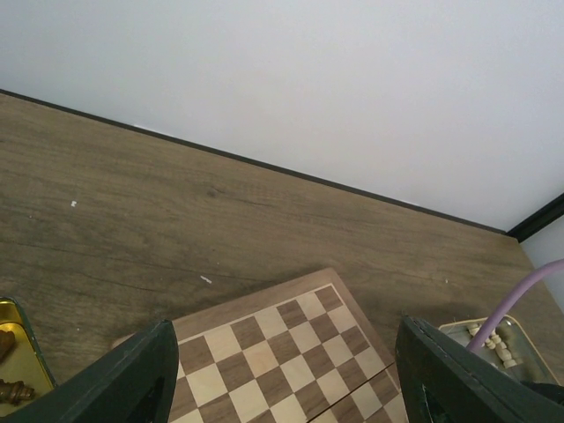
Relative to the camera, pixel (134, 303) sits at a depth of 36.6 centimetres.
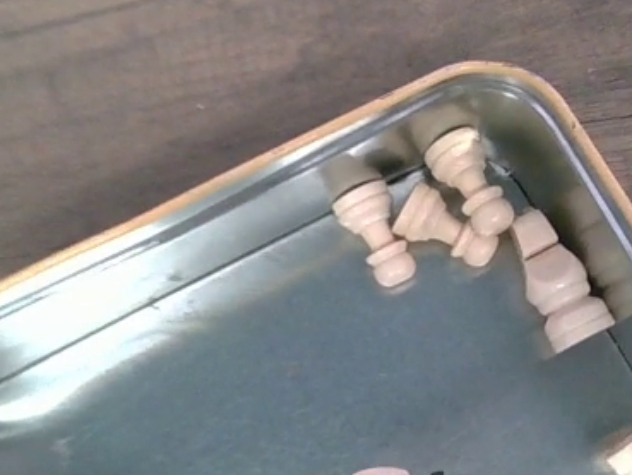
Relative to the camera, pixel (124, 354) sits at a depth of 19.1 centimetres.
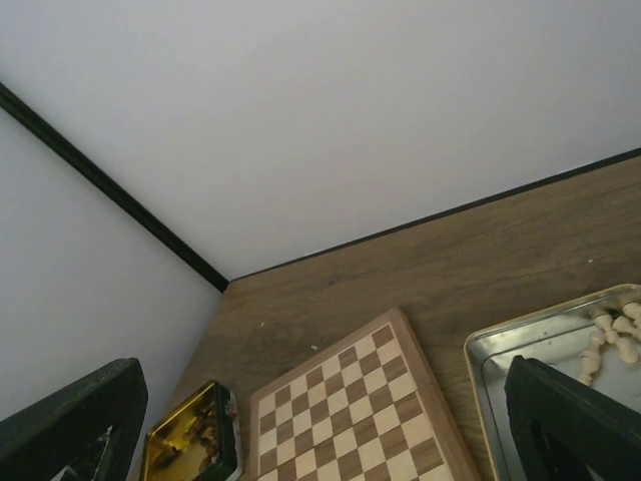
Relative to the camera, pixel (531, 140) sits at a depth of 60.0 centimetres.
